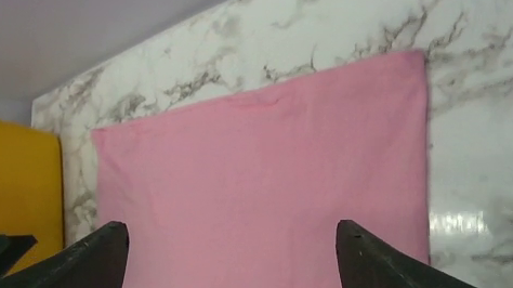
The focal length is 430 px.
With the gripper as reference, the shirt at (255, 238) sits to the right.
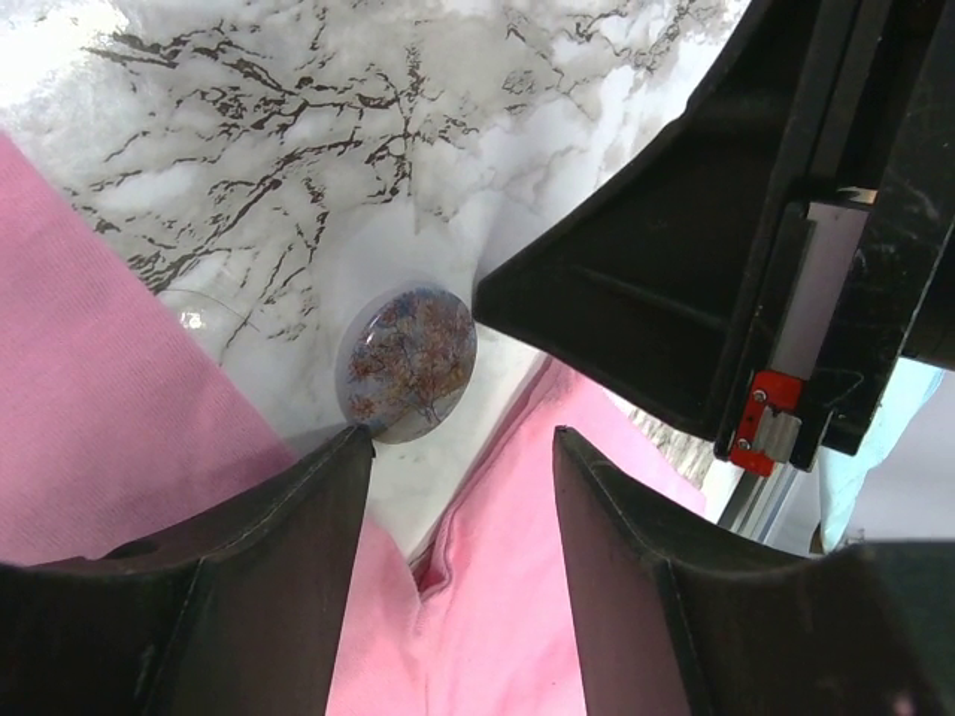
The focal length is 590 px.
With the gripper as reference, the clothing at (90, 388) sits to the left.
